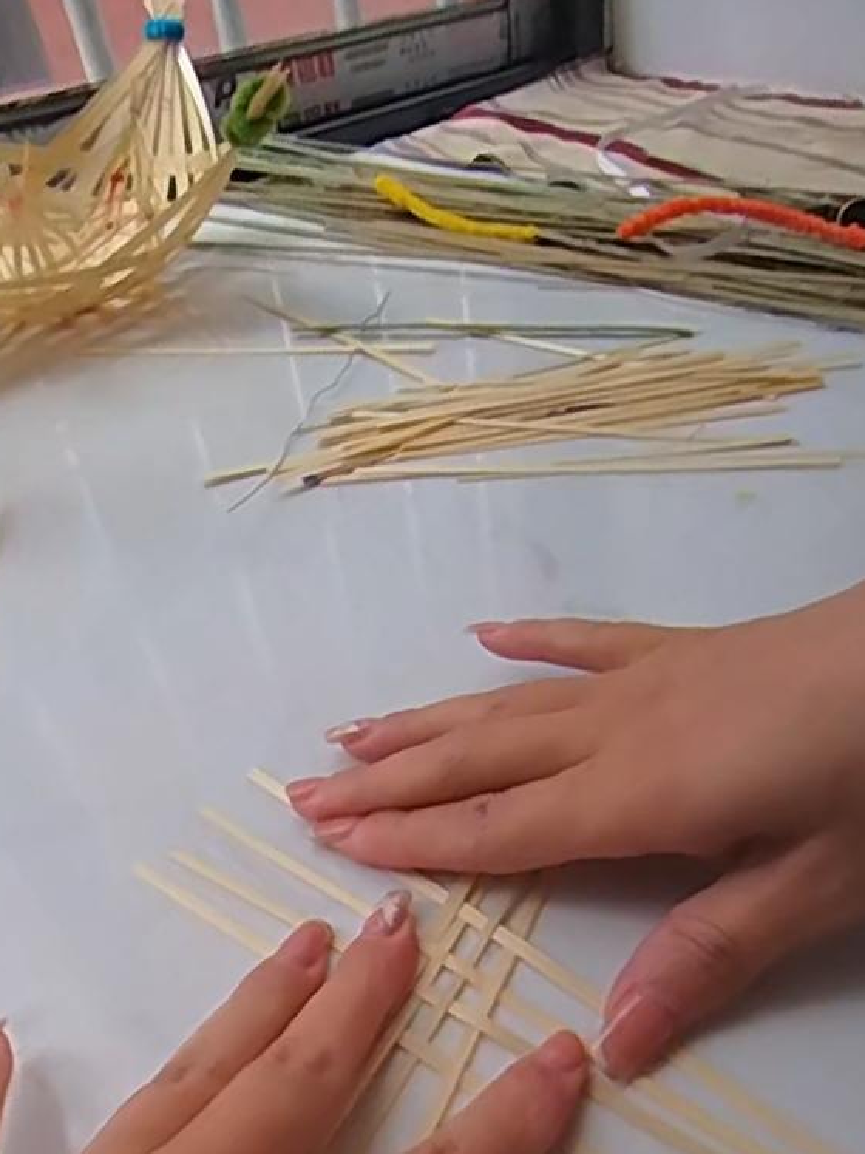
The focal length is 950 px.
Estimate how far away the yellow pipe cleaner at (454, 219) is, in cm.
53.4
